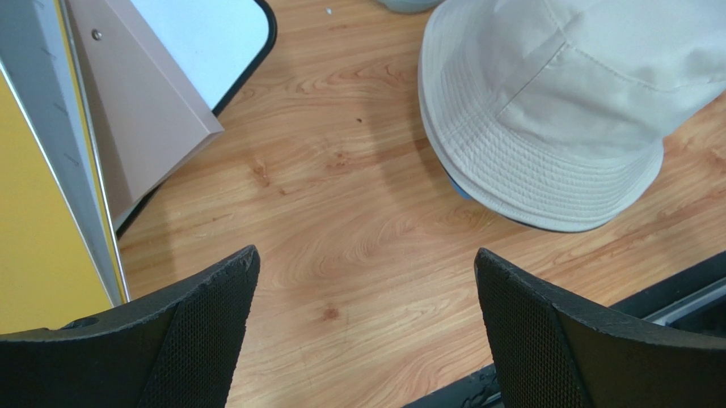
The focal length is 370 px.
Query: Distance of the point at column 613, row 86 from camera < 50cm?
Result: Yes
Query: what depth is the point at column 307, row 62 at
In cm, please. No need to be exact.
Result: Roughly 45cm
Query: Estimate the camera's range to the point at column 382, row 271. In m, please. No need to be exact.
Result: Roughly 0.41m
